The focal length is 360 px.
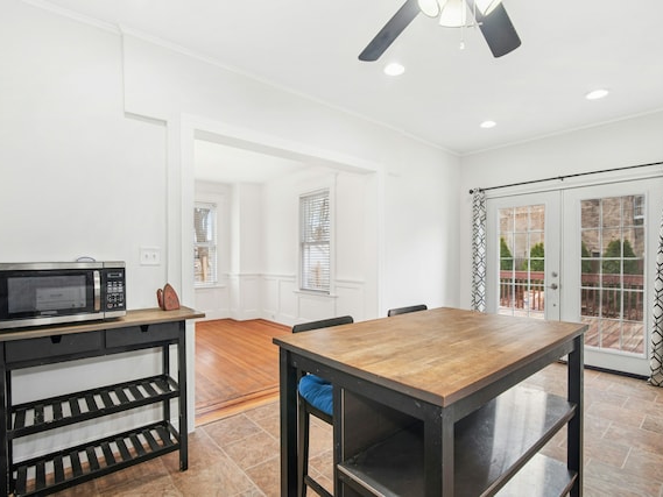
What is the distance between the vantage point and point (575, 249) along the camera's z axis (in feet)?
13.2

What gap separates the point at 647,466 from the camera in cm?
213

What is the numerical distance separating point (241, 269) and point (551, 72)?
18.3 ft

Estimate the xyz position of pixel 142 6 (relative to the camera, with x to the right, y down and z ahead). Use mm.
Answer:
(-1111, -1427, 2140)

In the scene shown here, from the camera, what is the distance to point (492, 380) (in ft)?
3.52

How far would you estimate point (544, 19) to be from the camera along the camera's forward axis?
2.17 metres

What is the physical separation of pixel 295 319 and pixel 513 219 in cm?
371

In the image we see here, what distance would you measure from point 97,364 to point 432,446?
216 centimetres

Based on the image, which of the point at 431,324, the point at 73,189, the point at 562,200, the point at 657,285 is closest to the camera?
the point at 431,324

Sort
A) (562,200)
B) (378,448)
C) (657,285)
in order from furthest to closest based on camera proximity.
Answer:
1. (562,200)
2. (657,285)
3. (378,448)

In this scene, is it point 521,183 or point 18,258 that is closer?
point 18,258

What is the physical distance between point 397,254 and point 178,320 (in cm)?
269

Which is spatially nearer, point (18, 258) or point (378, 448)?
point (378, 448)

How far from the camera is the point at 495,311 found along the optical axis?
4.73 metres

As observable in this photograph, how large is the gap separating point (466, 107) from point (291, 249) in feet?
12.2

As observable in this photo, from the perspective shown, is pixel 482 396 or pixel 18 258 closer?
pixel 482 396

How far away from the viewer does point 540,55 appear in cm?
257

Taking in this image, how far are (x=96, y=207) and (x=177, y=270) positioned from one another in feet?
2.05

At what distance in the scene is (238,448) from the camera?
2.38 m

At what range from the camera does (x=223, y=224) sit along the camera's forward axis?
22.9 feet

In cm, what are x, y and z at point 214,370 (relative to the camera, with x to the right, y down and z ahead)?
(-126, 133, 392)

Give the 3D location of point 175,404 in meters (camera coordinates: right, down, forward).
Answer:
(-1.07, 1.07, 2.49)

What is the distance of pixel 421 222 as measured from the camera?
178 inches
